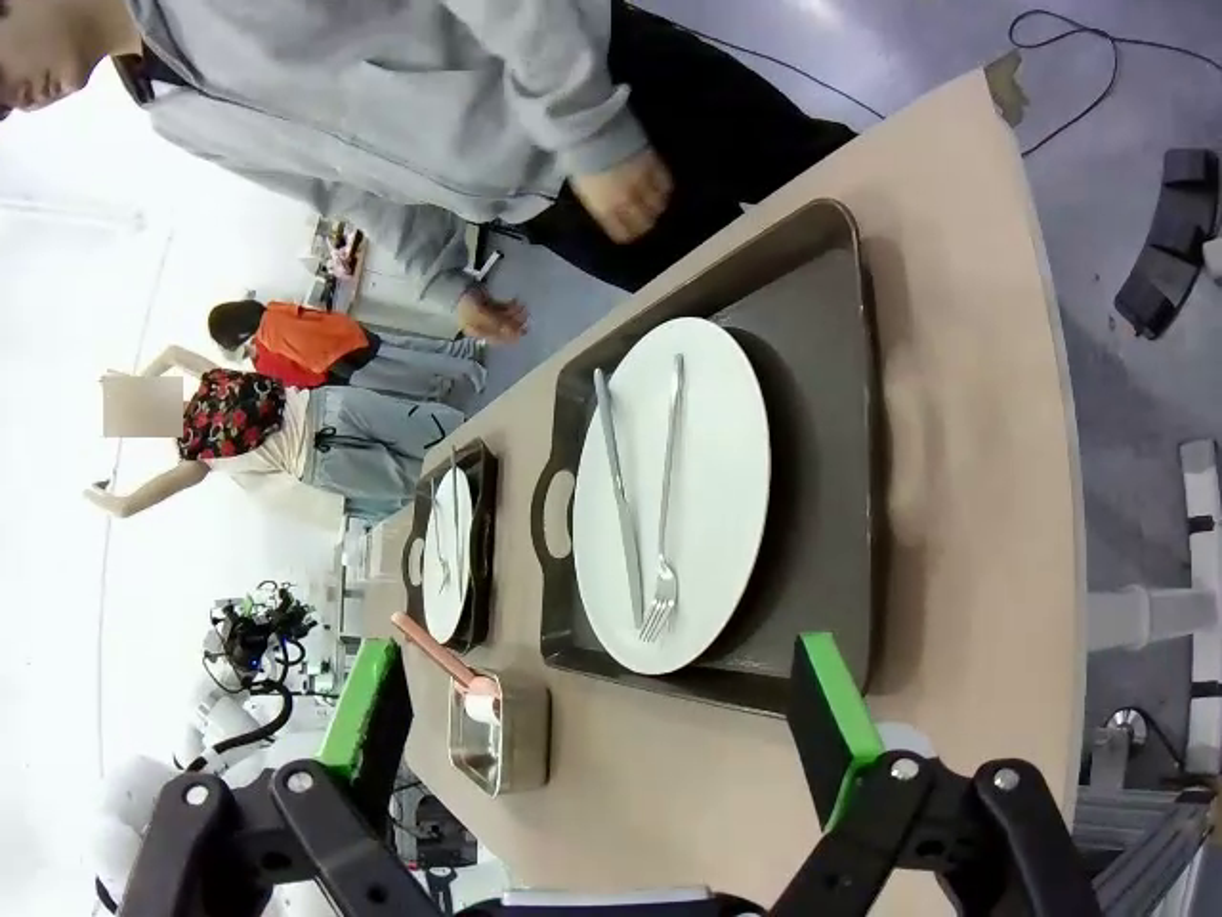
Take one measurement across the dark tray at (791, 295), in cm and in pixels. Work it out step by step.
Actual size ≈ 29.7 cm
Edges: (706, 270), (706, 702)
Apparent size = 702 − 270 = 432 px
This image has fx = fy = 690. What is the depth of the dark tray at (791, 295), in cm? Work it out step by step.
Distance = focal length × actual size / apparent size = 690 × 29.7 / 432 = 47.4 cm
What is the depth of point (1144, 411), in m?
0.872
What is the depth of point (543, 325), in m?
3.283
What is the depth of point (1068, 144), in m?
1.005
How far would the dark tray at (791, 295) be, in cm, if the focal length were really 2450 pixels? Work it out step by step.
Distance = focal length × actual size / apparent size = 2450 × 29.7 / 432 = 168.4 cm
